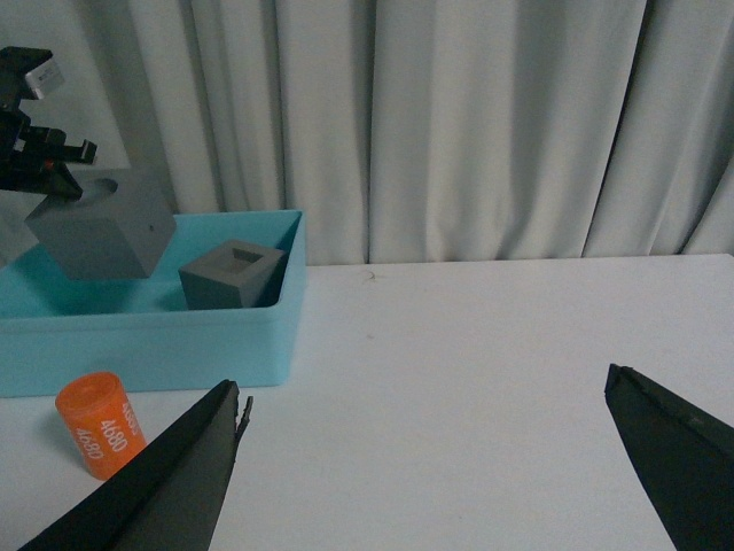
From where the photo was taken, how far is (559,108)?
1.818 ft

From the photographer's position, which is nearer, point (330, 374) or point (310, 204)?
point (330, 374)

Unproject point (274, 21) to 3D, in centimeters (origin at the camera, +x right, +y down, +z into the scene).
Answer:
(-10.8, -29.8, 52.0)

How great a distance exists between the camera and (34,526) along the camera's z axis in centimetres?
35.0

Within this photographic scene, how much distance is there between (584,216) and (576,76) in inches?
7.67

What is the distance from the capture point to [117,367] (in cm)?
44.4

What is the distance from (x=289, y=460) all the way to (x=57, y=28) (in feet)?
1.733

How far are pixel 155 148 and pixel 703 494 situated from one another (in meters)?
0.664

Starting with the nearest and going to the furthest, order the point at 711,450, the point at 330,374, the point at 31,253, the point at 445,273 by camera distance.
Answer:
1. the point at 711,450
2. the point at 330,374
3. the point at 31,253
4. the point at 445,273

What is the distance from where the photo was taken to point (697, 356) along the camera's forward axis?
0.501m

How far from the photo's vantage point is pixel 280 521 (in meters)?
0.349

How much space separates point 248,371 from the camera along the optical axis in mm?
455

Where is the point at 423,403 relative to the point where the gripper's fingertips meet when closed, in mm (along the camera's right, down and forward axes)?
(47, 98, 350)

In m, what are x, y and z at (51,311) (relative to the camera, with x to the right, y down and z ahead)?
(-0.385, 0.037, 0.549)

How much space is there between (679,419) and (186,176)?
622 millimetres

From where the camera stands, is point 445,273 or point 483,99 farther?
point 445,273

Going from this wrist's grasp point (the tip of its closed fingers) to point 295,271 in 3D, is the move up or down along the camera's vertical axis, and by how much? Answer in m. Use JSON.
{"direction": "up", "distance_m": 0.033}

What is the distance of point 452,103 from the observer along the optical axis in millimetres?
557

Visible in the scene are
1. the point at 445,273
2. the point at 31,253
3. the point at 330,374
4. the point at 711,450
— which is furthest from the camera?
the point at 445,273

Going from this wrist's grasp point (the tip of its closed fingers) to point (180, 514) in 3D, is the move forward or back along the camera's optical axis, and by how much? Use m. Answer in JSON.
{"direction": "back", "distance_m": 0.025}

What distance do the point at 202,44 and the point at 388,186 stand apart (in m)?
0.277

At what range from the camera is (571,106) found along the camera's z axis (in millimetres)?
552

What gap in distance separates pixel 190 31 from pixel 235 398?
21.94 inches

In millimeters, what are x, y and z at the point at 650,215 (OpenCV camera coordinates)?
(402, -94, 645)

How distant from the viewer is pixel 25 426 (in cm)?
43.2

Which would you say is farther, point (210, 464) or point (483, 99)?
point (483, 99)

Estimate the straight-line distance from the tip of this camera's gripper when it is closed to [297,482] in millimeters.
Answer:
319
